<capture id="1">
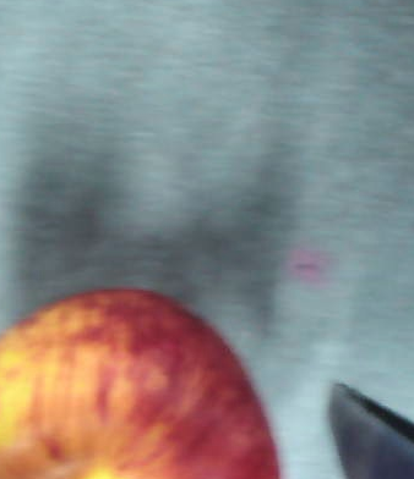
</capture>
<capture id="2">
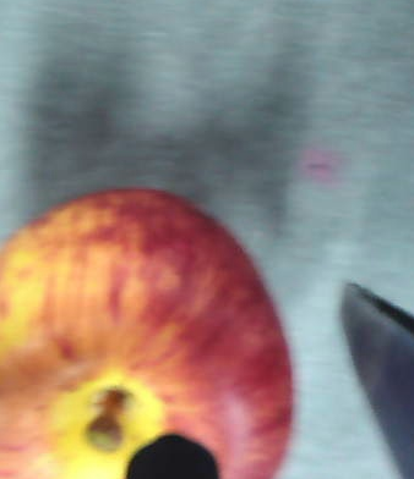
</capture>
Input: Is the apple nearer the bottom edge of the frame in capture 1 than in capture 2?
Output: yes
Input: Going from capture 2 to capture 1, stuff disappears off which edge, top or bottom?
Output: bottom
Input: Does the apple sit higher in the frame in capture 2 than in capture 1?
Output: yes
